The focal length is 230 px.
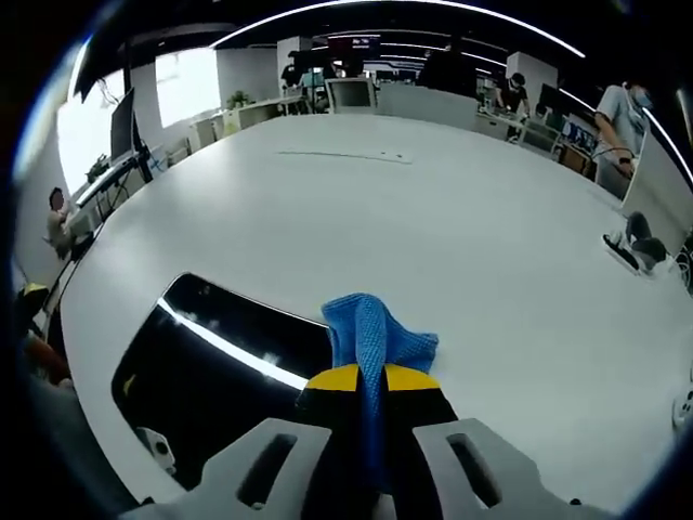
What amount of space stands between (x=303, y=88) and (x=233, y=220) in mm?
4324

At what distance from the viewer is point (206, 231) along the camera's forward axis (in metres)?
0.236

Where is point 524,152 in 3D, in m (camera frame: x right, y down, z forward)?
(0.632, -0.425, 0.630)

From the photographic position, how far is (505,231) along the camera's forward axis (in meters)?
0.239

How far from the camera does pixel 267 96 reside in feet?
13.462

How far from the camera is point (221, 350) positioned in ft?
0.425

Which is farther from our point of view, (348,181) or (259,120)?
(259,120)

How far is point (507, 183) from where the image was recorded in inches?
14.05

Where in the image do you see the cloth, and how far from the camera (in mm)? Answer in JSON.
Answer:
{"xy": [370, 330], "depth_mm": 114}

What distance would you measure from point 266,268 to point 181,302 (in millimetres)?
90

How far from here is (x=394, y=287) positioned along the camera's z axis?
0.584ft

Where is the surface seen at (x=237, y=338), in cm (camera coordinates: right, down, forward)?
(-8.6, 5.3, 13.7)

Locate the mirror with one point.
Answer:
(211,363)

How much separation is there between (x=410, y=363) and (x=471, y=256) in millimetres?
136

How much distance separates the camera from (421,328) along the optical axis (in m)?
0.151

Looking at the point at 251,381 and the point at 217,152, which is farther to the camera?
the point at 217,152

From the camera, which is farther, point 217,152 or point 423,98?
point 423,98

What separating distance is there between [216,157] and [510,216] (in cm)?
68.6

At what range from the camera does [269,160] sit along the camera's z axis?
0.409 m
